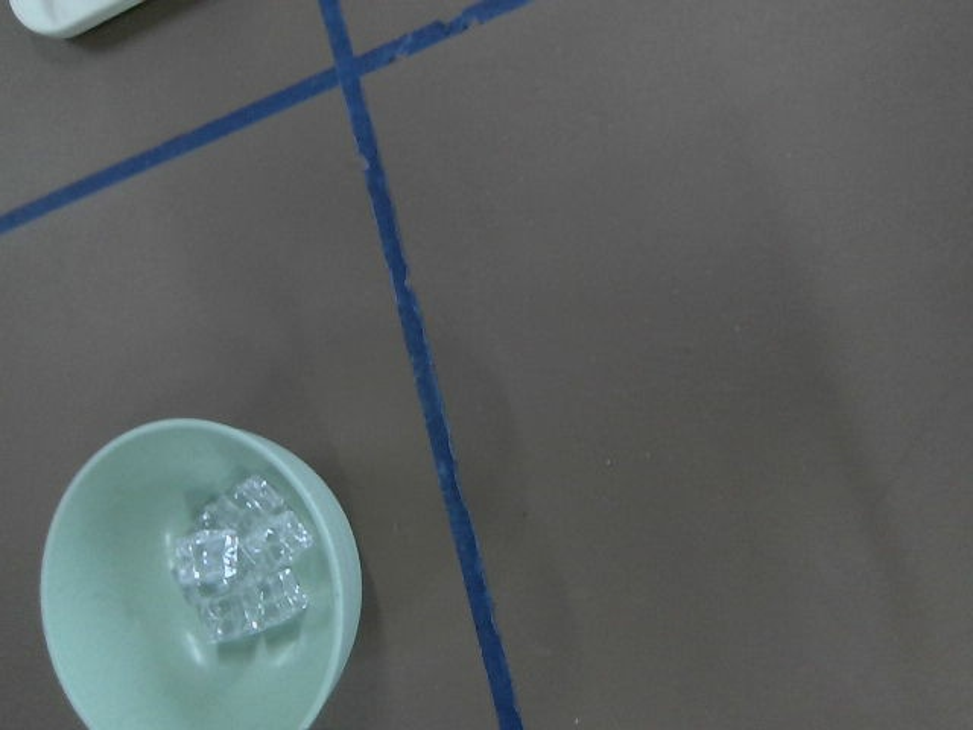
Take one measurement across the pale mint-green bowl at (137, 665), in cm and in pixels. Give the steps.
Actual size: about 13.3 cm
Opposite edges: (41, 574), (359, 574)
Apparent size = 359 - 41 = 318 px
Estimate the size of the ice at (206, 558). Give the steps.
Actual size: about 2.4 cm
Opposite edges: (206, 530), (206, 584)
Apparent size = 584 - 530 = 54 px
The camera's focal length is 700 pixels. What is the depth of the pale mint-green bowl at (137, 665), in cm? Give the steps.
Depth = focal length * actual size / apparent size = 700 * 13.3 / 318 = 29.3 cm
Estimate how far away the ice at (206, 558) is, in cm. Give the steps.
Depth = focal length * actual size / apparent size = 700 * 2.4 / 54 = 31.1 cm
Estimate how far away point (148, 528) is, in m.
0.318
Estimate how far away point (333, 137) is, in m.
0.324
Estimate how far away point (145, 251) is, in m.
0.350
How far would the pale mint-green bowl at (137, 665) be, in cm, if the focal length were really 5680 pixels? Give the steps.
Depth = focal length * actual size / apparent size = 5680 * 13.3 / 318 = 237.6 cm
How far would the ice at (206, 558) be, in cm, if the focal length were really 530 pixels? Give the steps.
Depth = focal length * actual size / apparent size = 530 * 2.4 / 54 = 23.6 cm
